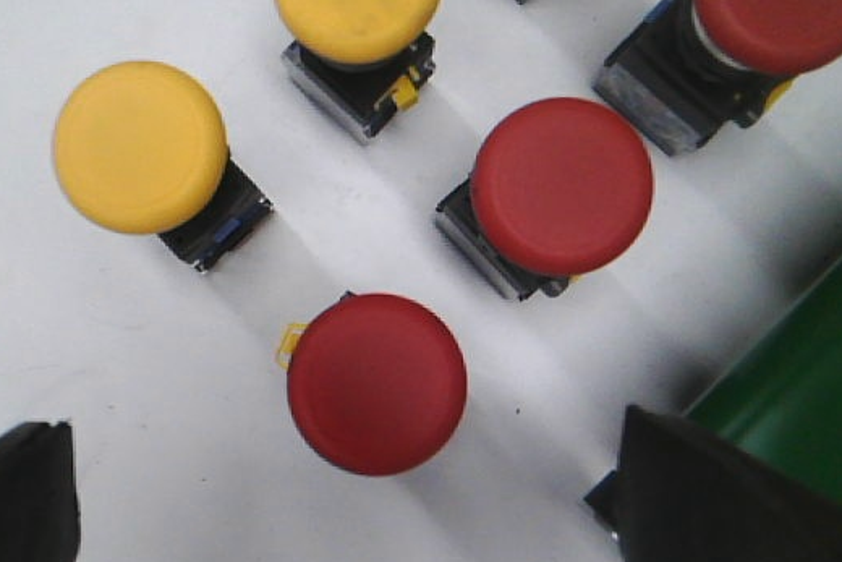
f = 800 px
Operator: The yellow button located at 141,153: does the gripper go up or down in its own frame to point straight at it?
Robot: Shift up.
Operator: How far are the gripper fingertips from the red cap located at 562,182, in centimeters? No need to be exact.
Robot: It measures 9 centimeters.
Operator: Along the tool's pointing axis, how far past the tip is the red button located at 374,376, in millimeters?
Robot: It's 55 millimeters.
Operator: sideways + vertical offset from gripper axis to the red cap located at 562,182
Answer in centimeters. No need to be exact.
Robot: Move the gripper 5 centimeters right and 3 centimeters up.
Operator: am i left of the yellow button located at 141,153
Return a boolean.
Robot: false
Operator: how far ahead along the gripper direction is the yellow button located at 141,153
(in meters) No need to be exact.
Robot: Approximately 0.07 meters.
